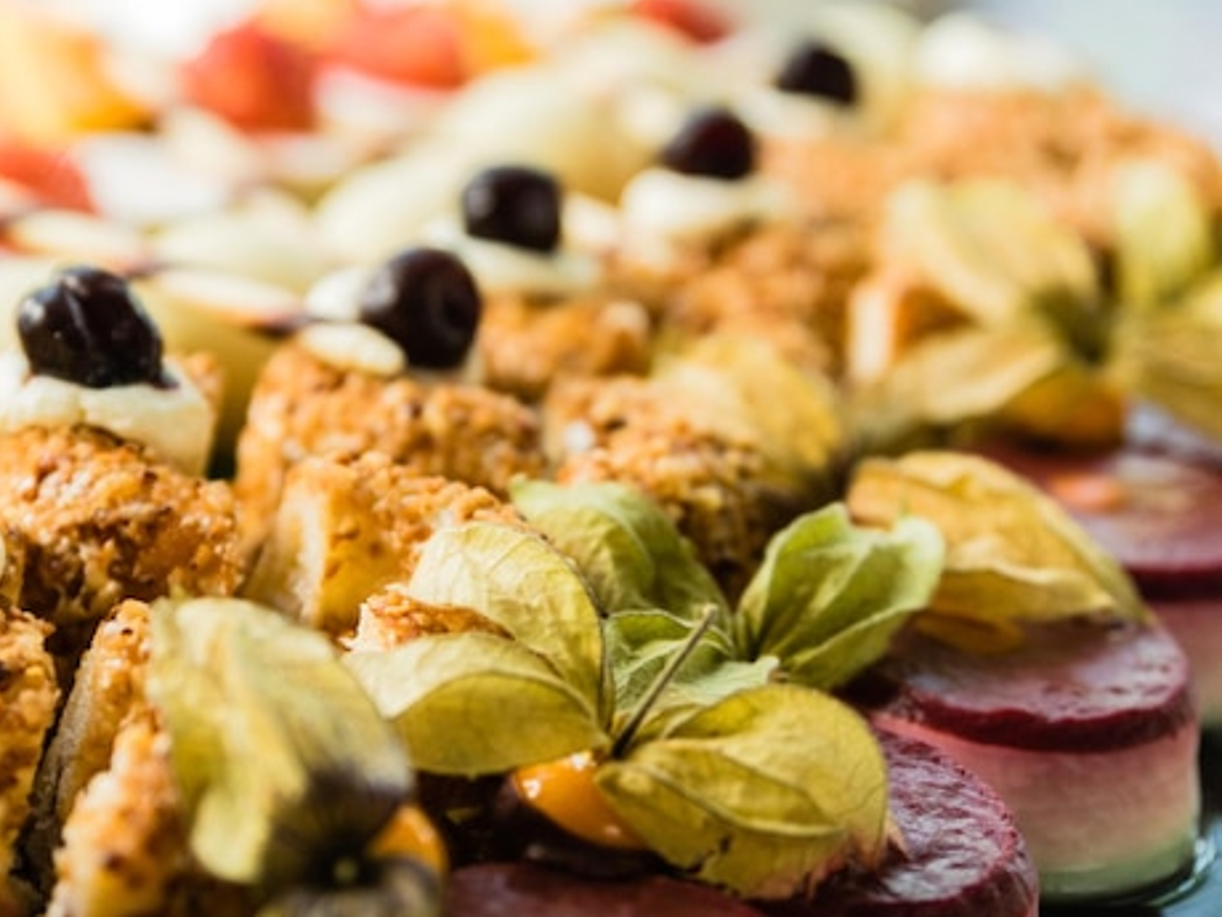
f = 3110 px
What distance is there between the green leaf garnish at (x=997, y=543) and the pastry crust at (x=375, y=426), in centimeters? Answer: 7.8 centimeters
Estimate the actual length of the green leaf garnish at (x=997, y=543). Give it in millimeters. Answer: 40 millimeters
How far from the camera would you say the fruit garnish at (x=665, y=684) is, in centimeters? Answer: 31.4 centimeters
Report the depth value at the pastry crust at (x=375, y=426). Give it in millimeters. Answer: 381 millimeters
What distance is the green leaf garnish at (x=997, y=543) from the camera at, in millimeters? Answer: 385 millimeters
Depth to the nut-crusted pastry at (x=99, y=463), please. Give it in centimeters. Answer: 35.2 centimeters
